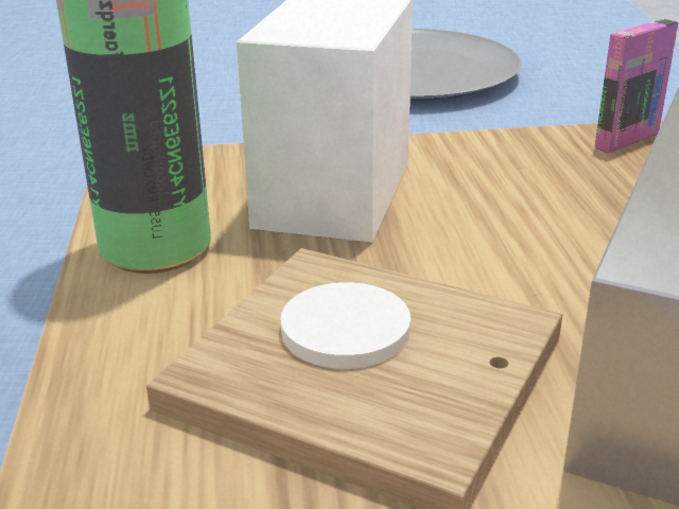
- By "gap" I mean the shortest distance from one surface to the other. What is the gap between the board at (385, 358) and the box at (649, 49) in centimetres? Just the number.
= 19.4
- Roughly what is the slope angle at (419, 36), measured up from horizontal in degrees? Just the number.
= 24
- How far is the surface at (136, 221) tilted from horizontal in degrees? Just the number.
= 90
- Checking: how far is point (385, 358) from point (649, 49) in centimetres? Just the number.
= 28.2
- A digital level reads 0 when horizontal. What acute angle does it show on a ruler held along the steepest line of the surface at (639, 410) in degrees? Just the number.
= 90
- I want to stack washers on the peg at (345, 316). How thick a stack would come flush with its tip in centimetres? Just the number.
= 0.6
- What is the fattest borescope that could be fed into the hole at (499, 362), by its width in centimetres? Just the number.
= 0.7
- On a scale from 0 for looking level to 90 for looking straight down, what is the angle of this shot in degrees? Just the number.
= 30
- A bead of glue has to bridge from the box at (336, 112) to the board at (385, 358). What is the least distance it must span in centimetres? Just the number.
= 3.1
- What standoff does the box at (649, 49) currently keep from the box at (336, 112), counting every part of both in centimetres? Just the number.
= 11.3
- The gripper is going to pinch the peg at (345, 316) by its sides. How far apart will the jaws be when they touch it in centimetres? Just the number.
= 5.0
